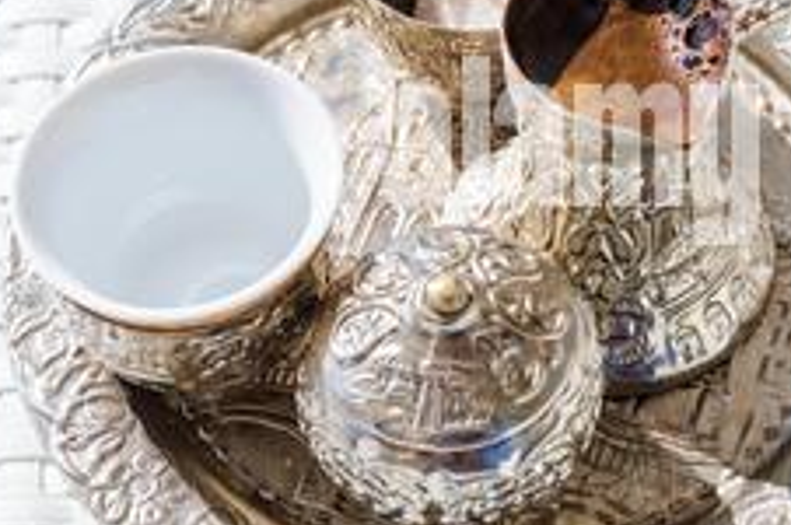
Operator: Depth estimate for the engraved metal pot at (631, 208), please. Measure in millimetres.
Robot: About 563mm
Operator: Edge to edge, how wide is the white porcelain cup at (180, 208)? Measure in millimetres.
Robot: About 66mm
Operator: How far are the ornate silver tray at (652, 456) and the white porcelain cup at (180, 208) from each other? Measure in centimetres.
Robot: About 10.5cm
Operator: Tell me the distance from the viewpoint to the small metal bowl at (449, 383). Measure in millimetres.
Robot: About 528mm
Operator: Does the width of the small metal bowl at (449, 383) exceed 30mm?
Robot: Yes
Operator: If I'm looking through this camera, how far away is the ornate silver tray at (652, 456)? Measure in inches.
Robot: About 22.9in
